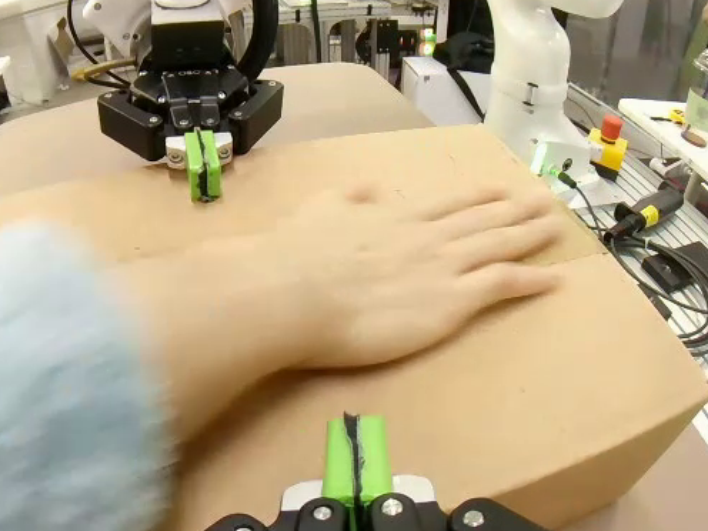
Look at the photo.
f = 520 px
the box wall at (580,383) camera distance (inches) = 8
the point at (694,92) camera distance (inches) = 31
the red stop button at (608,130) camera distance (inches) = 31
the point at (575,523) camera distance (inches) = 10
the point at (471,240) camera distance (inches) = 9
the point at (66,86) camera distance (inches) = 135
